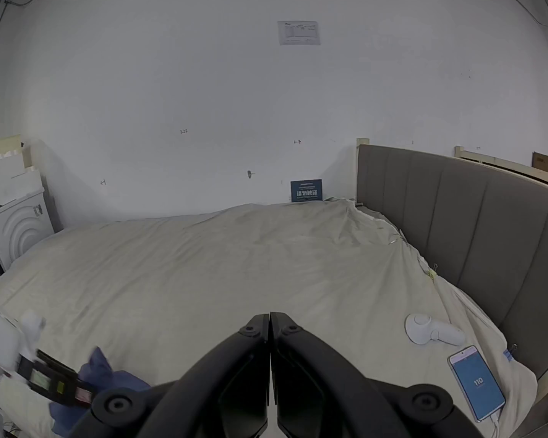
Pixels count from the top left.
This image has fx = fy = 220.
Of the surface at 233,332 and the surface at 436,239, the lower depth value goes to the surface at 233,332.
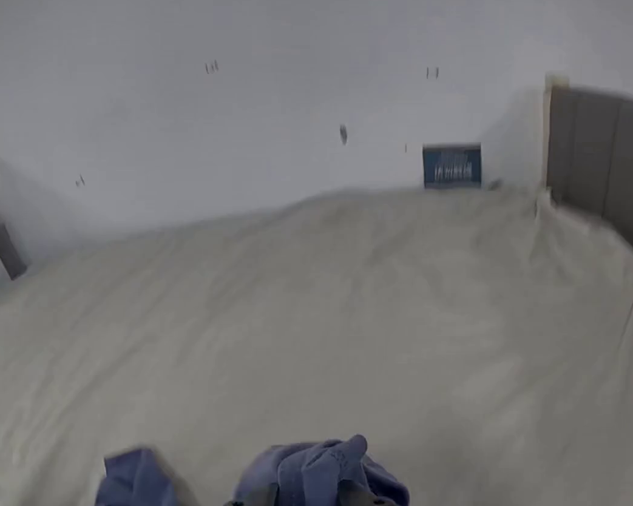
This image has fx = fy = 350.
Of the surface at 225,465 and the surface at 428,343, the lower depth value goes to the surface at 225,465.
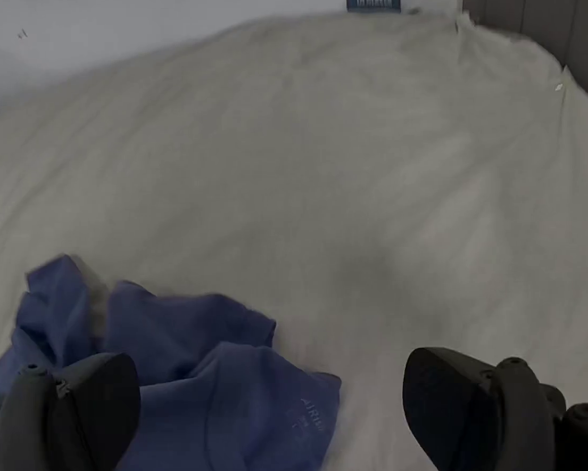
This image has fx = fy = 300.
Of the surface at 185,72 and the surface at 330,280, the lower depth value goes to the surface at 330,280.
